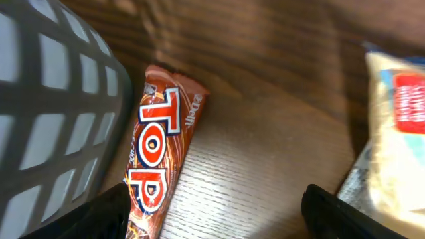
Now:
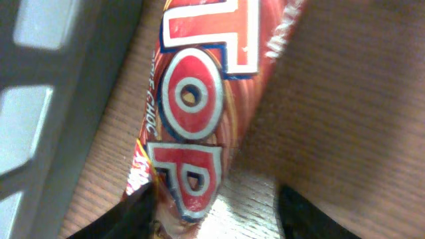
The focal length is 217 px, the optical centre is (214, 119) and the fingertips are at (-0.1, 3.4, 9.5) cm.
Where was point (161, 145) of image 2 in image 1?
[135, 170]
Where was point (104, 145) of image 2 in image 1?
[110, 178]
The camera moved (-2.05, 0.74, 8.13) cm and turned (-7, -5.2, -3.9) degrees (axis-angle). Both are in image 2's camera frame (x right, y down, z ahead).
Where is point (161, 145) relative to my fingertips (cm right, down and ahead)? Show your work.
Same point in image 1: (135, 170)
Lens distortion: small
With the camera's turn undone = (135, 170) rotated by (7, 5.2, 3.9) degrees = (156, 137)
Parallax in y = 137 − 145 = -8 px, too small to triangulate
Depth by eye ≈ 7.8 cm
Right of the camera = (x − centre x) × depth / focal length = (161 − 214) × 7.8 / 217 = -1.9 cm
Down from the camera = (y − centre y) × depth / focal length = (145 − 119) × 7.8 / 217 = 0.9 cm
From the fingertips = (right, down, depth) − fingertips = (-1.9, 0.9, 7.8) − (-0.1, 3.4, 9.5) = (-1.8, -2.5, -1.7) cm
Would the fingertips close on that exact spot? no
